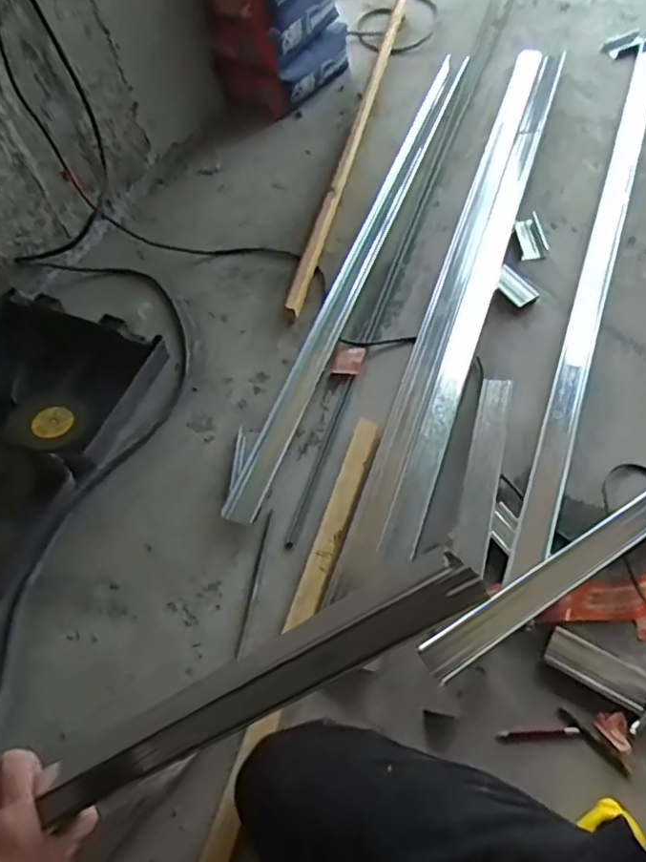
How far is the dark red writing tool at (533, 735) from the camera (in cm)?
76.1
